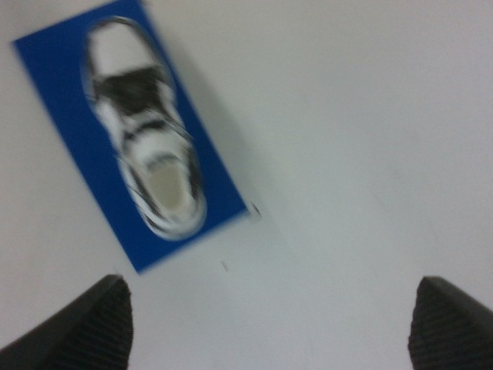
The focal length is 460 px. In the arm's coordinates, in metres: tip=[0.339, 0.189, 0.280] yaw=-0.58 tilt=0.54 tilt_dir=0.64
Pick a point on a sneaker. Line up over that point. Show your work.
Sneaker: at (143, 154)
Spot straight below the gripper: (191, 271)
Error right in the picture ≈ -0.039 m
Error up in the picture ≈ 0.076 m
Picture right, in the arm's axes = (cos(yaw), sin(yaw)) = (cos(-0.58), sin(-0.58)) = (0.836, -0.548)
Picture up, in the arm's axes = (-sin(yaw), cos(yaw)) = (0.548, 0.836)
Move = error right · picture right + error up · picture up = -0.039 · (0.836, -0.548) + 0.076 · (0.548, 0.836) = (0.009, 0.085) m
Goal = tip + move = (0.339, 0.189) + (0.009, 0.085) = (0.348, 0.274) m
Length of the move = √(0.009² + 0.085²) = 0.085 m
Lined up before moving (within 0.02 m)? 0.085 ≥ 0.02, so no
